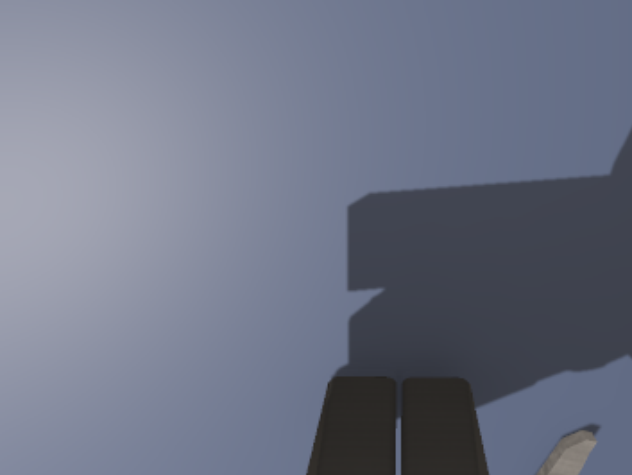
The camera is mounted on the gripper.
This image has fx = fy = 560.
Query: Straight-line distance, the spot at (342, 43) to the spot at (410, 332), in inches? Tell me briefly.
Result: About 1.7 inches apart.
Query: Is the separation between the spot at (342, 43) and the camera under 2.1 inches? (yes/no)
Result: no
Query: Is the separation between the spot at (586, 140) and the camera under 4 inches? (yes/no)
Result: yes
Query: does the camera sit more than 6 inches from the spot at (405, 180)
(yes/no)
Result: no
